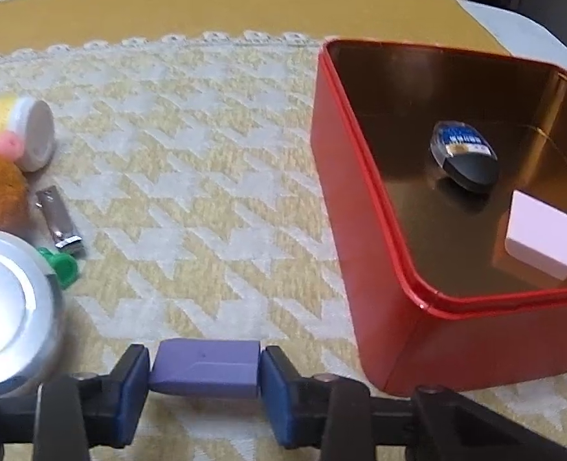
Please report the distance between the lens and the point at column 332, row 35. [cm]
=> Approx. 41.2 centimetres.
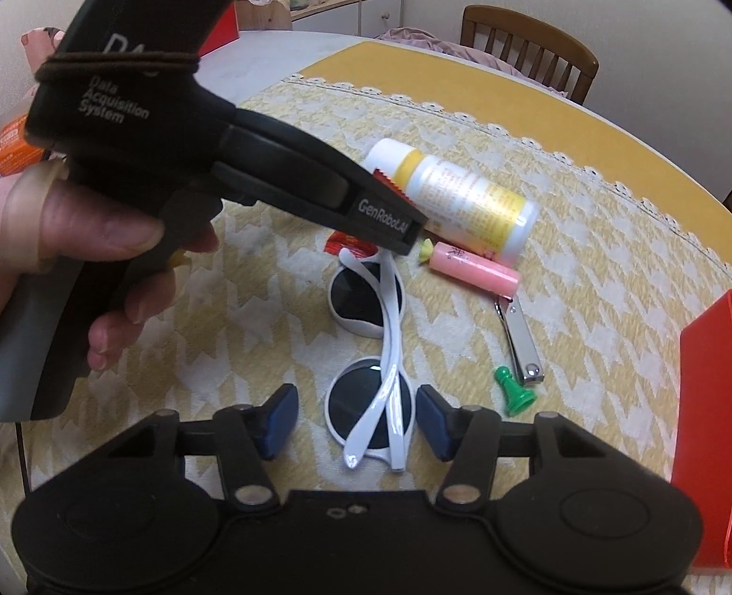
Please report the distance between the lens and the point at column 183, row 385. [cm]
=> Approx. 16.5 centimetres.
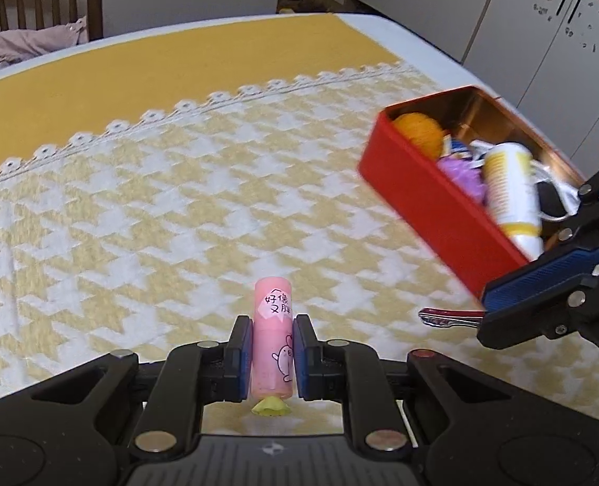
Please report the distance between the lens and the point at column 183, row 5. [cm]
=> Approx. 105.0 centimetres.
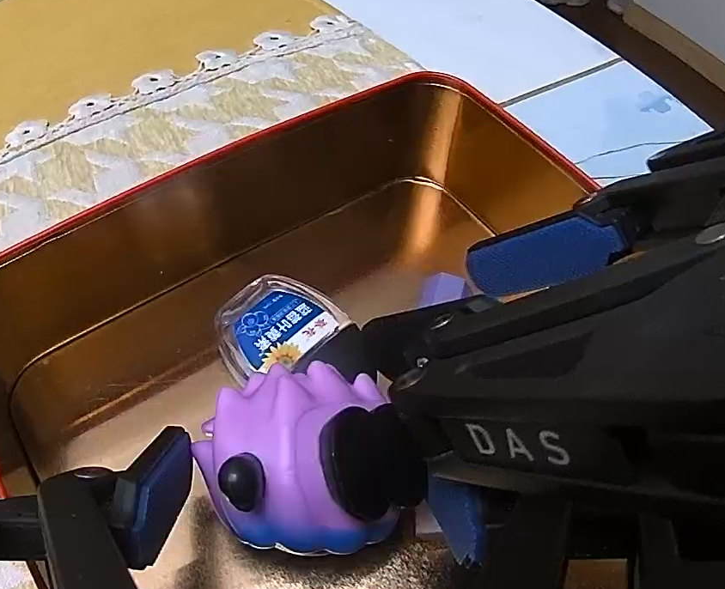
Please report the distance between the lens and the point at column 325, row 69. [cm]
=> Approx. 31.7 centimetres.
